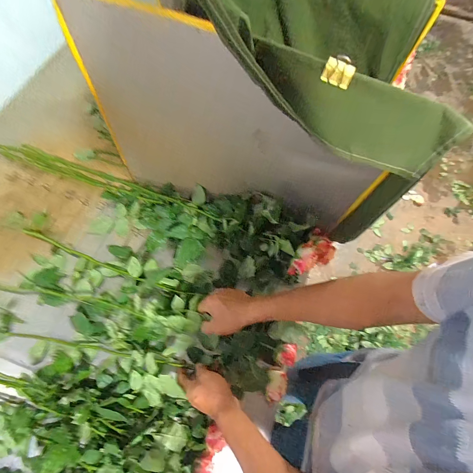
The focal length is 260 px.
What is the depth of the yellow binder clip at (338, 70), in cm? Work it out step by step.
Edge pixels: (345, 55), (332, 86)
Physical size: about 3.8 cm
Size in the image = sqrt((345 - 332)^2 + (86 - 55)^2) = 34 px
Distance from the camera = focal length * physical size / size in the image = 260 * 3.8 / 34 = 29.1 cm
